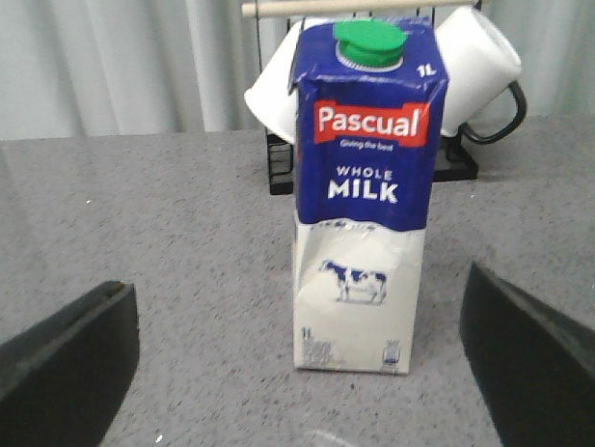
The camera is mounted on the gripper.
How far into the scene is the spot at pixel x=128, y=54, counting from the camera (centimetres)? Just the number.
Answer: 60.7
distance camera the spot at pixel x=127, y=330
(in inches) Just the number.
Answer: 3.7
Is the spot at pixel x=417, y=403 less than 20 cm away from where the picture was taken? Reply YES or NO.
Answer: NO
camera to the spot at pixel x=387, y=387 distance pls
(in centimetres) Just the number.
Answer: 30.5
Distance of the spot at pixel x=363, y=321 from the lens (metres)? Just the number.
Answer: 0.285
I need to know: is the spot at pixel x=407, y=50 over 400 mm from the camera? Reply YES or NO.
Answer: NO
